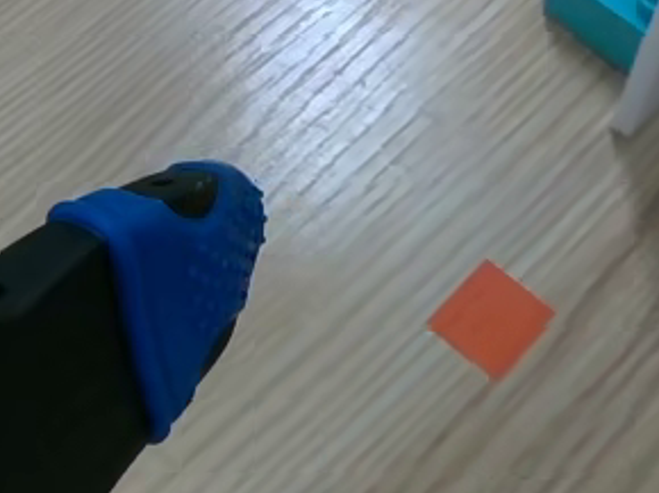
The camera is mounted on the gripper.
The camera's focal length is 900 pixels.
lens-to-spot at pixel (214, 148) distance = 20.7 cm
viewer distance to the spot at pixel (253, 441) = 19.0 cm
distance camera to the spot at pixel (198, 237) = 10.8 cm
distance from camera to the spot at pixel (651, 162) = 19.6 cm
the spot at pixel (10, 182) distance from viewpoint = 21.0 cm
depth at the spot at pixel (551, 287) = 19.1 cm
